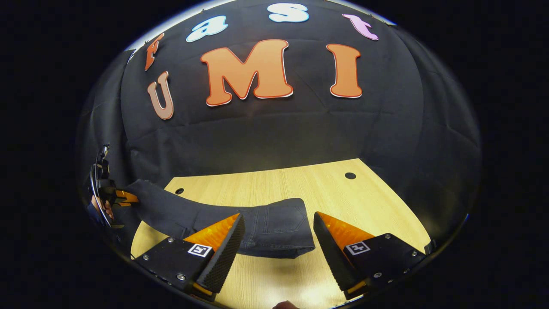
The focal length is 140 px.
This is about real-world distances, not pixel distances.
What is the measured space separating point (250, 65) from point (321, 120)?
39.1 centimetres

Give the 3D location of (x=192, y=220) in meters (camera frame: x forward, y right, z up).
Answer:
(0.376, -0.292, -0.265)

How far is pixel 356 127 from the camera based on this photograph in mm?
566

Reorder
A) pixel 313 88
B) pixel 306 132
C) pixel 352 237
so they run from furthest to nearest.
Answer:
1. pixel 306 132
2. pixel 313 88
3. pixel 352 237

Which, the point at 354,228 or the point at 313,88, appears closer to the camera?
the point at 354,228

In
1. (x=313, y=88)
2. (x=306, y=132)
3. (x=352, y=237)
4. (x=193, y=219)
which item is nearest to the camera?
(x=352, y=237)

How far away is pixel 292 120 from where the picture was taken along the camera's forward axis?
0.562 m

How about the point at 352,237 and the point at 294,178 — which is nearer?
the point at 352,237

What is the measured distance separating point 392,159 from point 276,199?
75.3 cm

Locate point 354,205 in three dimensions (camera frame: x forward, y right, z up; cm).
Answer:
(40.5, 28.6, -20.5)

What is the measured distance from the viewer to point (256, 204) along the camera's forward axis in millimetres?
476

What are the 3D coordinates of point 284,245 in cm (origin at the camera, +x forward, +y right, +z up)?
(28.3, 2.5, -26.4)

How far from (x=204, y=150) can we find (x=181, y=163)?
22.1cm

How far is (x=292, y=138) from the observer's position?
0.613 metres

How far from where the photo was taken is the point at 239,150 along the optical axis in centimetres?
64.9

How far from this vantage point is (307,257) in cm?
24.9

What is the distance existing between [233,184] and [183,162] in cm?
36.5

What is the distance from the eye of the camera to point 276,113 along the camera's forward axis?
0.546 metres

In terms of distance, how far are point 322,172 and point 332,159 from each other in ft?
0.398

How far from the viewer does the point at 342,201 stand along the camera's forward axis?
43.5 cm

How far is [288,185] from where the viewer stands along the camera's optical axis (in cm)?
57.0

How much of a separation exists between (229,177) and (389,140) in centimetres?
93.1

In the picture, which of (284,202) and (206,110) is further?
(206,110)
